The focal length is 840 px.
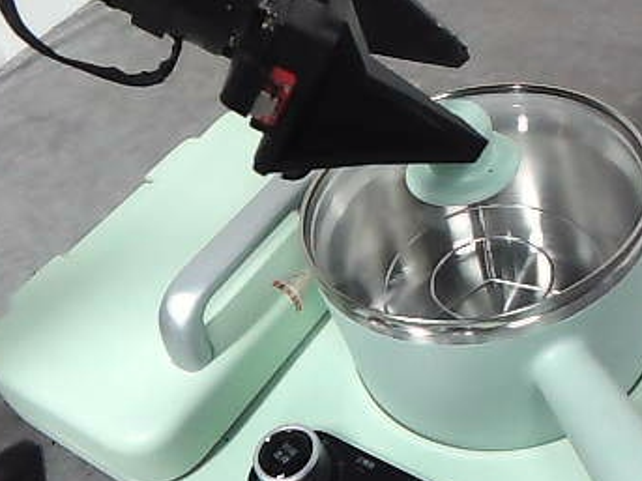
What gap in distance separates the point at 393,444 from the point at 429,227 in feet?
0.344

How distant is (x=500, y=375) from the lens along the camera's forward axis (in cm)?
33.9

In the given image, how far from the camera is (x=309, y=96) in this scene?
0.298m

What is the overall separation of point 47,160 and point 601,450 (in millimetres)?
629

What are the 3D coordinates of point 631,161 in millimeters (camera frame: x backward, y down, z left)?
(-350, -33, -130)

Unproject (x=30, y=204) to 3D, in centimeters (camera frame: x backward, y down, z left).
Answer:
(-74.6, -3.1, 25.2)

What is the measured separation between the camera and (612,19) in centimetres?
69.8

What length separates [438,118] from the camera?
0.317m

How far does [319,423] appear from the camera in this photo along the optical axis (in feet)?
1.379

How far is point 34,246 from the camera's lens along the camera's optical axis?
0.699 metres

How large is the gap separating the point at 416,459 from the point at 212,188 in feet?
0.741

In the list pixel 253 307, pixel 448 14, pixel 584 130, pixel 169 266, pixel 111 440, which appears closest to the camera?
pixel 584 130

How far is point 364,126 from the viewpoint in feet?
1.025

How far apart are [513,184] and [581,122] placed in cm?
3.9

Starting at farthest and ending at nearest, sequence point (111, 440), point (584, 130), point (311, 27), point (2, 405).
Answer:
point (2, 405), point (111, 440), point (584, 130), point (311, 27)

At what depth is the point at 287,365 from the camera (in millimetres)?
452

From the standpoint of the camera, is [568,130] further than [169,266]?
No

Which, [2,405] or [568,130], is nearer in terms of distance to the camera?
[568,130]

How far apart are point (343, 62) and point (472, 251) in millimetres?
133

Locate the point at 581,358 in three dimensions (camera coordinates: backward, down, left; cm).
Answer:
(-32.7, 4.6, -10.2)

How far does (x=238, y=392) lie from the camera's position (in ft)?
1.404

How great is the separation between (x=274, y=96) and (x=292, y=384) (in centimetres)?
19.2

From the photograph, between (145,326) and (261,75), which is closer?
(261,75)
